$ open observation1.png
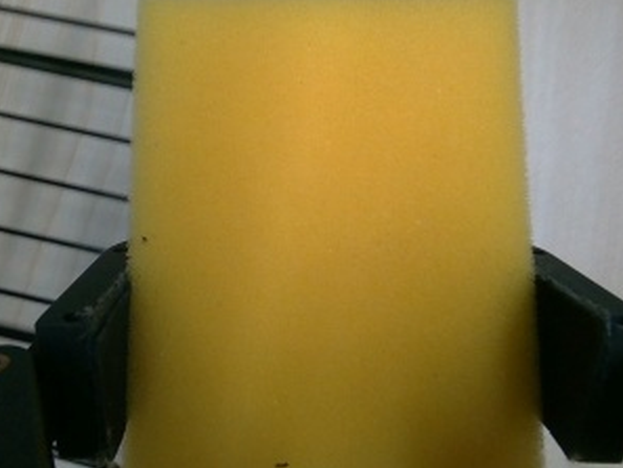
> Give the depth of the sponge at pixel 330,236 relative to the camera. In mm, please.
77 mm.
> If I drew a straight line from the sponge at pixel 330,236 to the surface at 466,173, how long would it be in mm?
26 mm.
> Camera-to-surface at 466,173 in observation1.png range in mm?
81 mm.
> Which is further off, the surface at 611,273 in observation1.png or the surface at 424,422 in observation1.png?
The surface at 611,273 in observation1.png.
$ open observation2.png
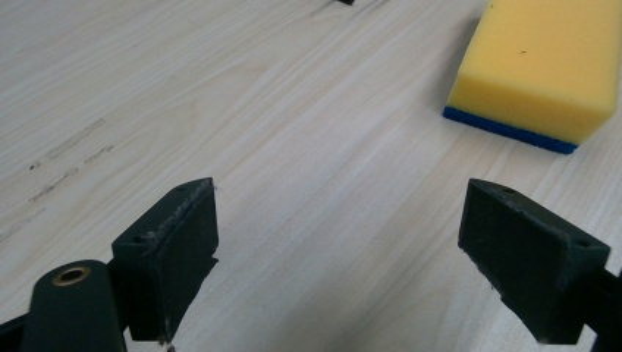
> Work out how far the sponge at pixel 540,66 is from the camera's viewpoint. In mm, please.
157 mm.
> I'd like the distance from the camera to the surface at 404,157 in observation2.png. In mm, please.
176 mm.
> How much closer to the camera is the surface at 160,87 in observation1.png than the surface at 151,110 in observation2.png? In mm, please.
135 mm.
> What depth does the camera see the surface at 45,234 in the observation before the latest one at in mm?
163 mm.
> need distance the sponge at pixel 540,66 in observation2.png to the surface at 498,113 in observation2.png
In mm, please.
28 mm.
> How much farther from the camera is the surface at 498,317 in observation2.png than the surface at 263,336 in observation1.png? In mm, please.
56 mm.
